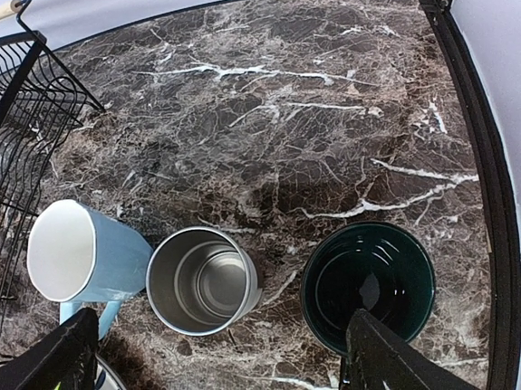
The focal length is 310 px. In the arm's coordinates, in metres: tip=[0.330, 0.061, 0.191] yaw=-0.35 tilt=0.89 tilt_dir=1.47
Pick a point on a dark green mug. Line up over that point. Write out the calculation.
Dark green mug: pixel (372, 267)
Spot straight below the gripper: (284, 309)
Error right in the picture ≈ 0.079 m
Error up in the picture ≈ 0.031 m
Picture right, in the arm's axes = (cos(yaw), sin(yaw)) = (cos(-0.35), sin(-0.35)) = (0.939, -0.343)
Picture up, in the arm's axes = (-sin(yaw), cos(yaw)) = (0.343, 0.939)
Move = error right × picture right + error up × picture up = 0.079 × (0.939, -0.343) + 0.031 × (0.343, 0.939) = (0.085, 0.002) m
Target = tip + move = (0.330, 0.061) + (0.085, 0.002) = (0.415, 0.063) m
Distance to move = √(0.085² + 0.002²) = 0.085 m
Lined up before the move (within 0.02 m)? 0.085 ≥ 0.02, so no
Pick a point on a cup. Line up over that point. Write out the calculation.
Cup: pixel (204, 283)
Spot straight below the gripper: (284, 309)
Error right in the picture ≈ -0.076 m
Error up in the picture ≈ 0.027 m
Picture right, in the arm's axes = (cos(yaw), sin(yaw)) = (cos(-0.35), sin(-0.35)) = (0.939, -0.343)
Picture up, in the arm's axes = (-sin(yaw), cos(yaw)) = (0.343, 0.939)
Move = error right × picture right + error up × picture up = -0.076 × (0.939, -0.343) + 0.027 × (0.343, 0.939) = (-0.062, 0.051) m
Target = tip + move = (0.330, 0.061) + (-0.062, 0.051) = (0.268, 0.112) m
Distance to move = √((-0.062)² + 0.051²) = 0.080 m
Lined up before the move (within 0.02 m)? 0.080 ≥ 0.02, so no
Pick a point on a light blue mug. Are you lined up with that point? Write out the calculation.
Light blue mug: pixel (77, 258)
Spot straight below the gripper: (284, 309)
Error right in the picture ≈ -0.181 m
Error up in the picture ≈ 0.041 m
Picture right, in the arm's axes = (cos(yaw), sin(yaw)) = (cos(-0.35), sin(-0.35)) = (0.939, -0.343)
Picture up, in the arm's axes = (-sin(yaw), cos(yaw)) = (0.343, 0.939)
Move = error right × picture right + error up × picture up = -0.181 × (0.939, -0.343) + 0.041 × (0.343, 0.939) = (-0.156, 0.101) m
Target = tip + move = (0.330, 0.061) + (-0.156, 0.101) = (0.174, 0.162) m
Distance to move = √((-0.156)² + 0.101²) = 0.186 m
Lined up (within 0.02 m)? 0.186 ≥ 0.02, so no
